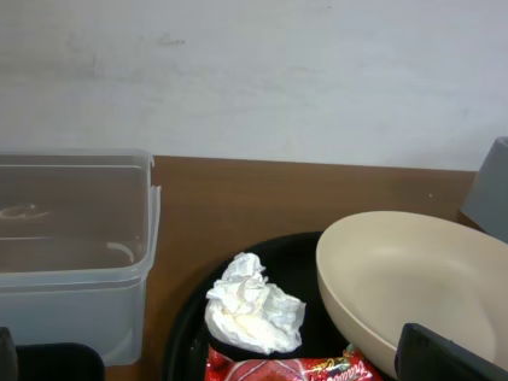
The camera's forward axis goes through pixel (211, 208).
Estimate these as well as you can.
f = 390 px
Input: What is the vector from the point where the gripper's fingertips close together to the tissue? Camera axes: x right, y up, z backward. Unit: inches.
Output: (1.3, -1.9, -7.9)
